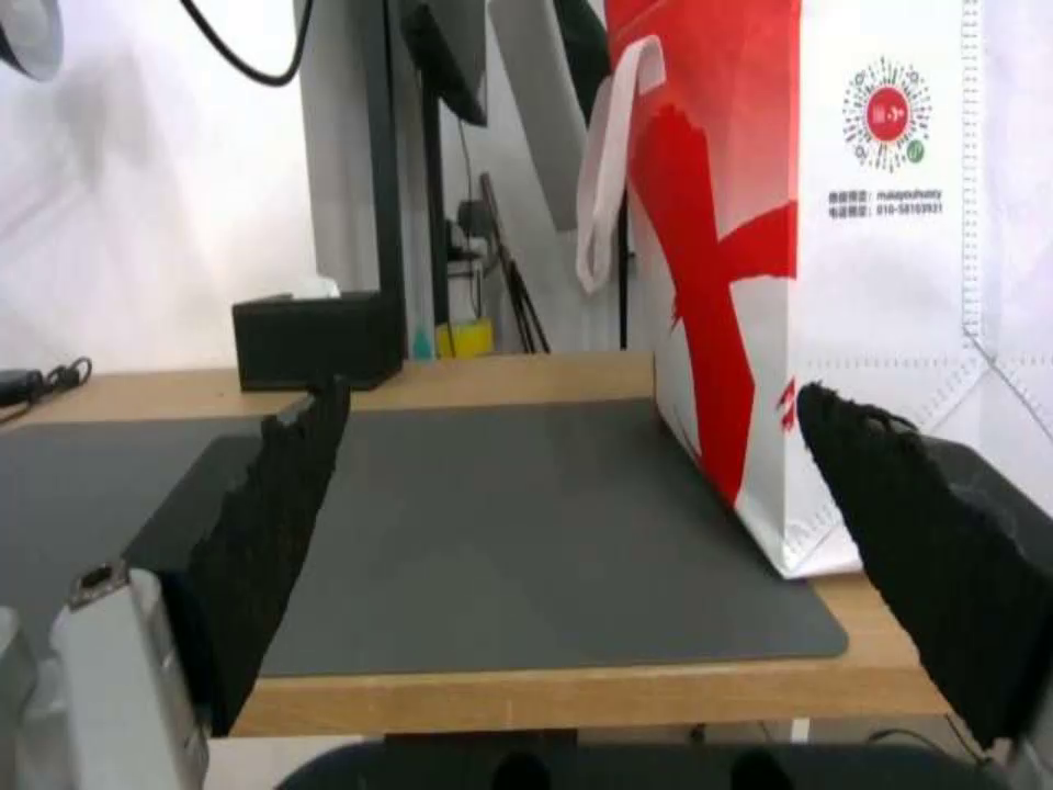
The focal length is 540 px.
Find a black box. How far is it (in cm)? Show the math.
Position in the image: (297, 343)
Endpoints: (236, 341), (404, 341)
Span in the image = 404 - 236 = 168 px
Physical span ≈ 22.5 cm
Depth = focal length * physical span / span in the image = 540 * 22.5 / 168 = 72.3 cm
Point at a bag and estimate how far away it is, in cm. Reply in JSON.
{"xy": [795, 140], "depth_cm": 27.9}
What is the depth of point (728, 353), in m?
0.320
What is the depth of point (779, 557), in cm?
30.1
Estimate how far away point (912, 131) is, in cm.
27.5
